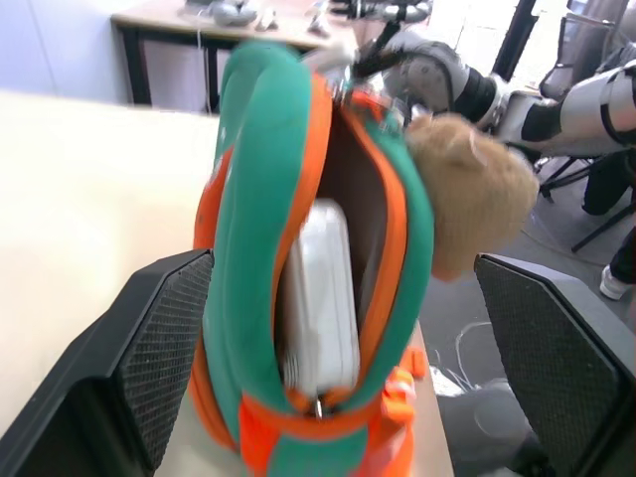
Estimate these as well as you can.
Find which of pixel (249, 107) and pixel (487, 195) lies farther from the camera.
Answer: pixel (487, 195)
Report the point-to-point distance between pixel (267, 161) and pixel (316, 389). A rough figure will do.
Answer: about 84 millimeters
distance camera pixel (316, 389)
A rough figure will do.
Answer: about 144 millimeters
I'd like the distance from the camera to pixel (574, 393). A rough figure will do.
Answer: about 64 millimeters
What's the distance to pixel (408, 458) from the camera position? A rough figure will do.
Answer: about 269 millimeters
camera to pixel (301, 123) distance pls
A rough figure will do.
Answer: about 138 millimeters
distance camera pixel (267, 161)
A rough figure will do.
Answer: about 131 millimeters
